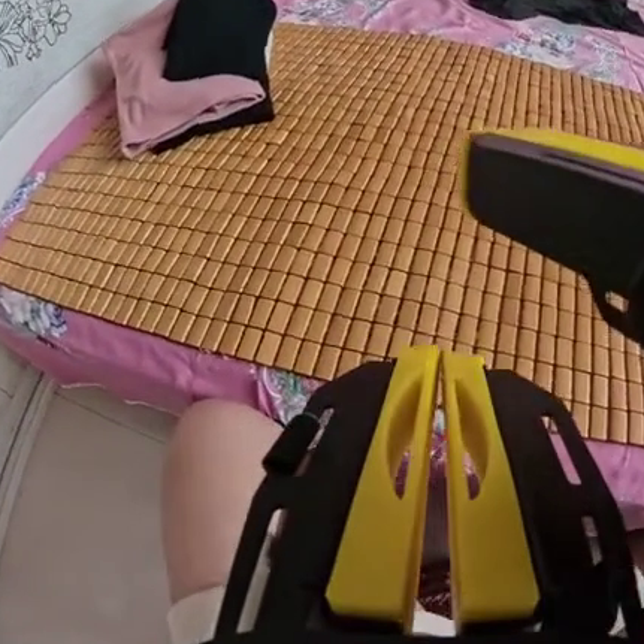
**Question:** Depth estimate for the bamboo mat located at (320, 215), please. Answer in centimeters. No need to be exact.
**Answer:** ~76 centimeters

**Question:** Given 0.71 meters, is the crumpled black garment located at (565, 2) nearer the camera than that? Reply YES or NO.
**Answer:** NO

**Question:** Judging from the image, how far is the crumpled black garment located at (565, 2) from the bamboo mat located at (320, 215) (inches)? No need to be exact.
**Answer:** ~58 inches

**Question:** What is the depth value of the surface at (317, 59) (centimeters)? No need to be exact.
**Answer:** ~108 centimeters

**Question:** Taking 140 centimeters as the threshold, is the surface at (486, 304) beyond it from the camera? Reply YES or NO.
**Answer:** NO

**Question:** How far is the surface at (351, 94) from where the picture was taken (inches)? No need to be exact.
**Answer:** ~38 inches

